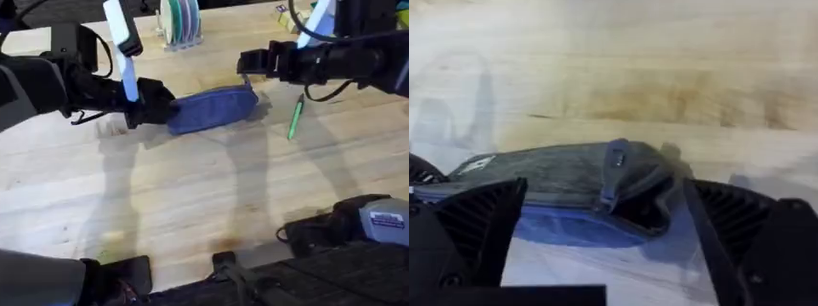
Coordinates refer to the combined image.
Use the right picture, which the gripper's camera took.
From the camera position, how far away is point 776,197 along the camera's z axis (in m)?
0.26

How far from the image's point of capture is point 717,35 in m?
0.29

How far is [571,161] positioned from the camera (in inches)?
10.72

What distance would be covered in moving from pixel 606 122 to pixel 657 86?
57 mm

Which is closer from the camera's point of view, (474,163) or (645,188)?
(645,188)

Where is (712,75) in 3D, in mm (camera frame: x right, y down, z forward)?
(80, -63, 289)

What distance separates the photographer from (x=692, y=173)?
0.29 meters

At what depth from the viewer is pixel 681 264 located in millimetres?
284

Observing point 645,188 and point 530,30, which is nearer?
point 645,188

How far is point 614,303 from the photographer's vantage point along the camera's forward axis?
306 mm

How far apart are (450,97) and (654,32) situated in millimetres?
270

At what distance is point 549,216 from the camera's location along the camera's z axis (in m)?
0.24

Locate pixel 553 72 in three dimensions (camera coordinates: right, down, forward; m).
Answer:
(-0.063, -0.084, 0.363)

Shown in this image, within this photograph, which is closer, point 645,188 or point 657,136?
point 645,188

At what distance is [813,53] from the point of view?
0.26 metres

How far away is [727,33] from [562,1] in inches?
7.01
